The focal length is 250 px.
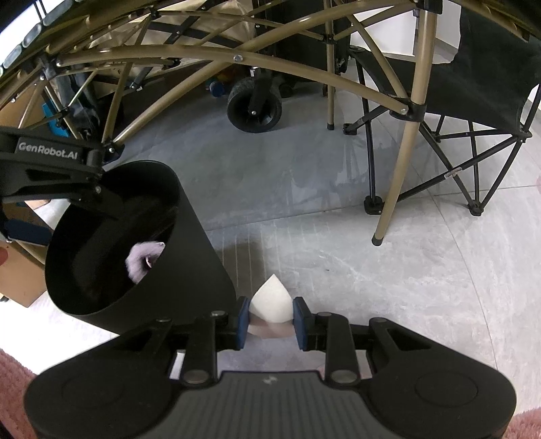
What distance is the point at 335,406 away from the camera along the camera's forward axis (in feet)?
0.15

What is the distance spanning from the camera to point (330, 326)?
85 millimetres

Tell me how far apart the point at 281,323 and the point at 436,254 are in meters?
0.48

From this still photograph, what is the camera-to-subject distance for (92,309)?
0.910 ft

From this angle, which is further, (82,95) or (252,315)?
(82,95)

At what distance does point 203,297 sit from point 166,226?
0.605 ft

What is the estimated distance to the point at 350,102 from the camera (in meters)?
0.80

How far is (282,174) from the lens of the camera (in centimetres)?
62.7

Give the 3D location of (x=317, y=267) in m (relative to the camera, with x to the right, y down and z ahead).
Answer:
(0.088, 0.048, 0.483)

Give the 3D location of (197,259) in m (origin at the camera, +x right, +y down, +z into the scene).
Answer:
(-0.083, 0.018, 0.271)

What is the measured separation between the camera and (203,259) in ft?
0.95

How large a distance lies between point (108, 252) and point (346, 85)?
1.363 ft

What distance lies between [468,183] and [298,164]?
1.672ft

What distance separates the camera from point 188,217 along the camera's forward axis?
247mm

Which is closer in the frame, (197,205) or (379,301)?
(379,301)

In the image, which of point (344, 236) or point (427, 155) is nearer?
point (344, 236)

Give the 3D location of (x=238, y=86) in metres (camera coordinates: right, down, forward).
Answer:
(-0.100, -0.468, 0.637)

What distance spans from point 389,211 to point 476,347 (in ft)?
1.10

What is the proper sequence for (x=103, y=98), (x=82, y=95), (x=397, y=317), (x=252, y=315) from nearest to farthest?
(x=252, y=315) → (x=397, y=317) → (x=82, y=95) → (x=103, y=98)

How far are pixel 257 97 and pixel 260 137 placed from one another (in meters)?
0.13

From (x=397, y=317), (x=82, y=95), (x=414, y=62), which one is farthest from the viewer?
(x=82, y=95)

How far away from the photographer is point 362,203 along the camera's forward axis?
1.813 feet

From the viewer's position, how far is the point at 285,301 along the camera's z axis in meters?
0.14
